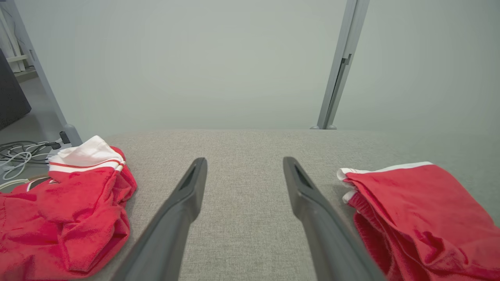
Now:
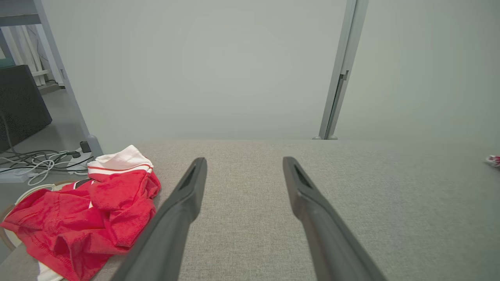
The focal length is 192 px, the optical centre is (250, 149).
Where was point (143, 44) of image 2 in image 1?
[121, 19]
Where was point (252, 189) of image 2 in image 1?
[247, 189]
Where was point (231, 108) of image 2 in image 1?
[223, 94]
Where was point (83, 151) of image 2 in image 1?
[63, 142]
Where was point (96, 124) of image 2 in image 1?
[73, 112]
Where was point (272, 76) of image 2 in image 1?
[268, 58]
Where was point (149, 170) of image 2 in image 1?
[118, 167]
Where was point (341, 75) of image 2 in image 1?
[343, 59]
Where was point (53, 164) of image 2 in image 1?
[30, 156]
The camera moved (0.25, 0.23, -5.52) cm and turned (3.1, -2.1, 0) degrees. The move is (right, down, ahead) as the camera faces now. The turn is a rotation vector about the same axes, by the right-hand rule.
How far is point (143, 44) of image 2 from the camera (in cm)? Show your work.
Match in image 1: (121, 19)
Lens distortion: too large to triangulate
Estimated depth ≈ 63.1 cm
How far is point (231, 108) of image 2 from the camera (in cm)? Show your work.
Match in image 1: (223, 94)
Lens distortion: small
With the camera's turn undone = (223, 94) rotated by (-3.1, 2.1, 0) degrees = (230, 105)
Parallax in y = 105 - 108 = -3 px, too small to triangulate
Estimated depth ≈ 74.9 cm
